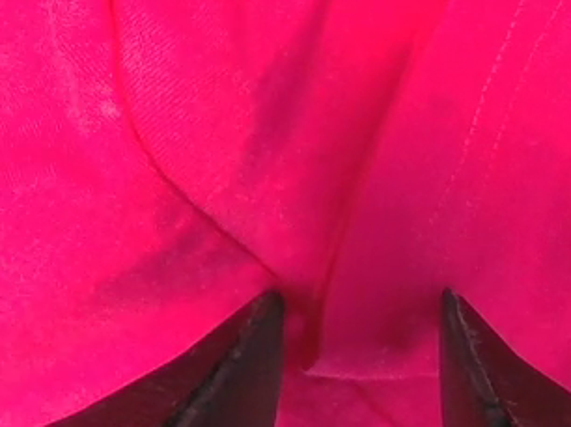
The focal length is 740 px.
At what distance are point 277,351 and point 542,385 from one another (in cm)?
5.8

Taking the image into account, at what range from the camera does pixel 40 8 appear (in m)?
0.119

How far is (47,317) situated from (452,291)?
0.251ft

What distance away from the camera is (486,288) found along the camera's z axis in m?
0.144

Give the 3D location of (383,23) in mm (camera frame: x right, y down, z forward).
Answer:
(17, -32, 122)

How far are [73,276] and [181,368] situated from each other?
43 millimetres

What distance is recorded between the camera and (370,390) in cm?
16.0

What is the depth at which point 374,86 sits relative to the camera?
12.7 cm

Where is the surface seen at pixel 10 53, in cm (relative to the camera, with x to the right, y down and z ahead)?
(-4.3, -2.5, 12.3)

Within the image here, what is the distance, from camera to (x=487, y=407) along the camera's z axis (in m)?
0.085

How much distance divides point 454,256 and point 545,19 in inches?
1.86

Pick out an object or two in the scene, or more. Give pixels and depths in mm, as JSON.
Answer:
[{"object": "red cloth", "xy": [361, 392], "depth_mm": 160}]

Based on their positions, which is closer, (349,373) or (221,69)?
(221,69)

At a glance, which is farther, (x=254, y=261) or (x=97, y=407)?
(x=254, y=261)

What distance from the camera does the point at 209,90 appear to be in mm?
124

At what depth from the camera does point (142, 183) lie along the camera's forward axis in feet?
0.434

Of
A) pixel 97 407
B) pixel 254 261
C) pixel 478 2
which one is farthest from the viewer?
pixel 254 261

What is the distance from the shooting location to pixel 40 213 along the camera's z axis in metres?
0.134
